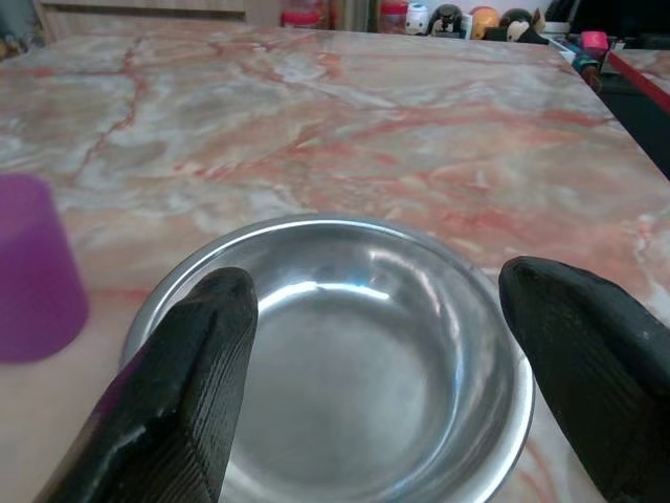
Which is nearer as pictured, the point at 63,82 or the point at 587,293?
the point at 587,293

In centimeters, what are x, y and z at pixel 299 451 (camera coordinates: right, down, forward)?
(-1.6, 9.2, 18.9)

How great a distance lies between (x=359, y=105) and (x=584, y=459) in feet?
1.618

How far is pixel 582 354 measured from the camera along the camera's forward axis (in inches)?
2.79

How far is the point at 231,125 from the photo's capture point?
47.0 centimetres

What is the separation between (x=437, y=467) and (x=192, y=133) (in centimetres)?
40.0

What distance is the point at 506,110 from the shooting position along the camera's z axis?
1.692ft

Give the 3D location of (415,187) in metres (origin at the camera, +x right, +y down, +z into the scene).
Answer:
(0.071, -0.053, 0.371)

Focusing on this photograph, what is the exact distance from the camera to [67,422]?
0.660 feet

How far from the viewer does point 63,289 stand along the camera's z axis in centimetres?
21.9

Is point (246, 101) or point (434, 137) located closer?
point (434, 137)

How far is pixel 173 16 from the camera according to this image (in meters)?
1.024

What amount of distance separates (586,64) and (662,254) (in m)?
0.964

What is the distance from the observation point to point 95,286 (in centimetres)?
27.0

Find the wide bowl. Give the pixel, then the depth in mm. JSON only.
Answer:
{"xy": [345, 335], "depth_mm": 238}

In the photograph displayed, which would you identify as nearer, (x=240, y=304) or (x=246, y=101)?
(x=240, y=304)

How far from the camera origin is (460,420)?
0.631 feet

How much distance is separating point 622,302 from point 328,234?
0.191 meters
